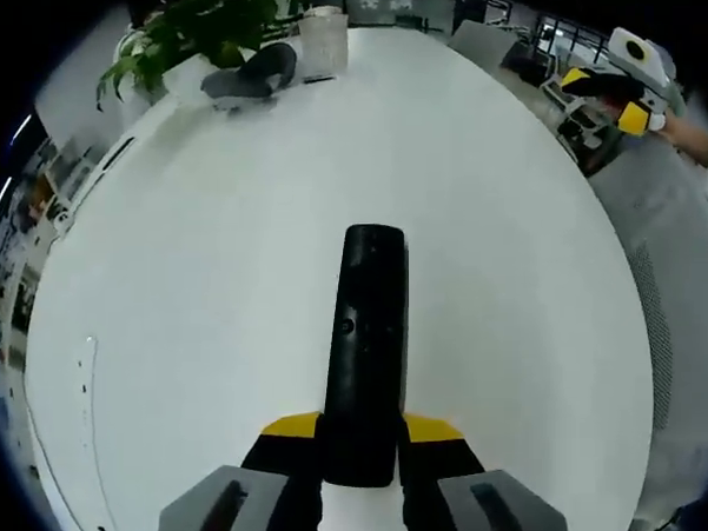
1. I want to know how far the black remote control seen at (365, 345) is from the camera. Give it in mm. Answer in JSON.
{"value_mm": 113}
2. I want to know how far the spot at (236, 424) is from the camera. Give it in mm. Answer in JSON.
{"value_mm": 115}
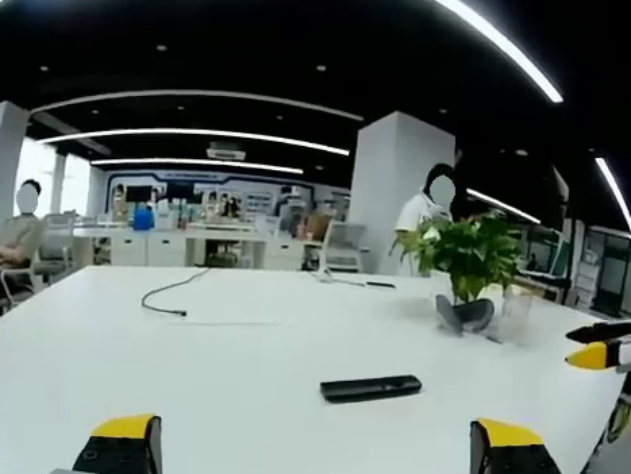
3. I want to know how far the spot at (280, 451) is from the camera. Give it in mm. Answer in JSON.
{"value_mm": 226}
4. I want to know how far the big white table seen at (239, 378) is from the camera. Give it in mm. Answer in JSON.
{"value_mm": 358}
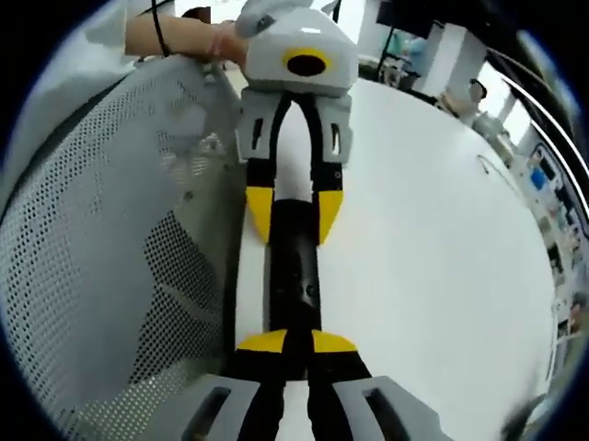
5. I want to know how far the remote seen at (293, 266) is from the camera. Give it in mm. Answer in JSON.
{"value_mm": 143}
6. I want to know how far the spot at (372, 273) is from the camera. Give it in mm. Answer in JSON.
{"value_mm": 170}
